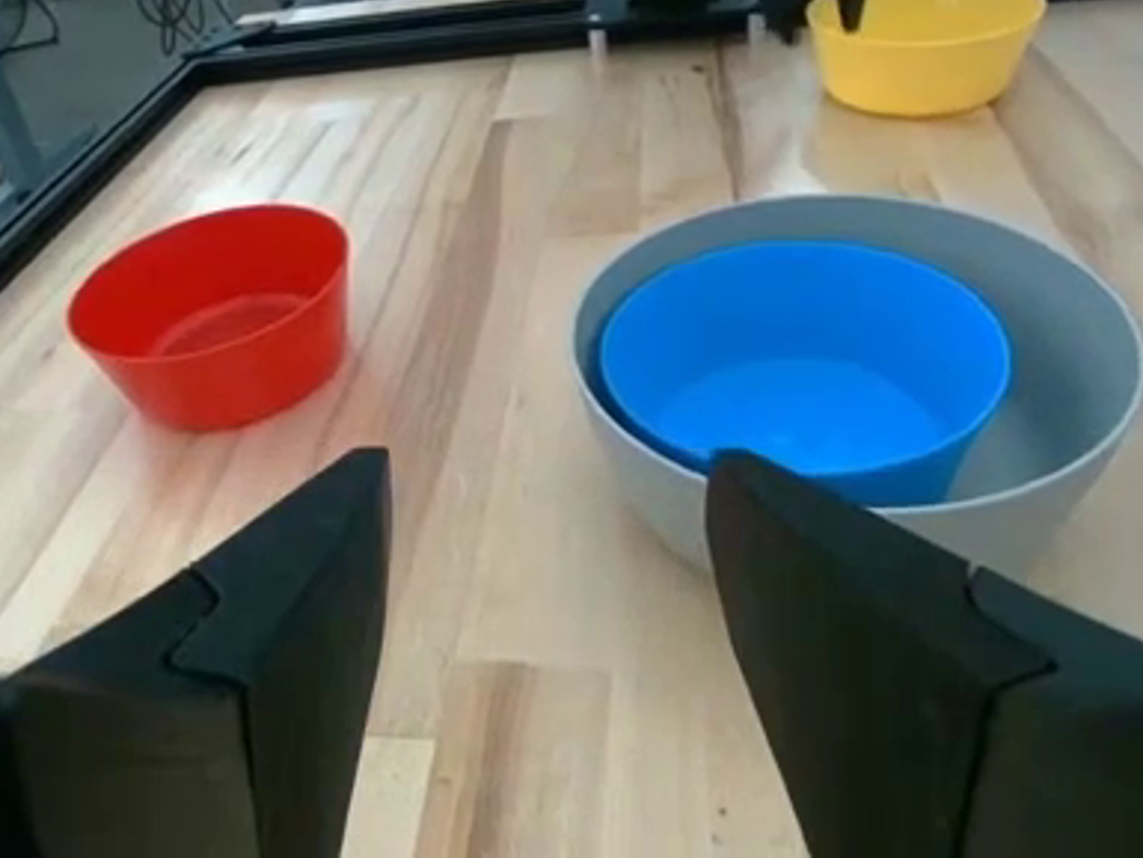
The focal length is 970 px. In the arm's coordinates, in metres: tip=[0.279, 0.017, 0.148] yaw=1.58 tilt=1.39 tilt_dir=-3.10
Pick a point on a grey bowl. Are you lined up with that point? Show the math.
Grey bowl: pixel (1055, 426)
Going straight down, the gripper lands: below the picture
Gap right in the picture ≈ 0.150 m
Gap up in the picture ≈ 0.150 m
Picture right, in the arm's axes = (cos(yaw), sin(yaw)) = (cos(1.58), sin(1.58)) = (-0.009, 1.000)
Picture up, in the arm's axes = (-sin(yaw), cos(yaw)) = (-1.000, -0.009)
Move = gap right · picture right + gap up · picture up = 0.150 · (-0.009, 1.000) + 0.150 · (-1.000, -0.009) = (-0.151, 0.149) m
Target = tip + move = (0.279, 0.017) + (-0.151, 0.149) = (0.128, 0.166) m
Length of the move = √((-0.151)² + 0.149²) = 0.212 m
Lined up (within 0.02 m)? 0.212 ≥ 0.02, so no
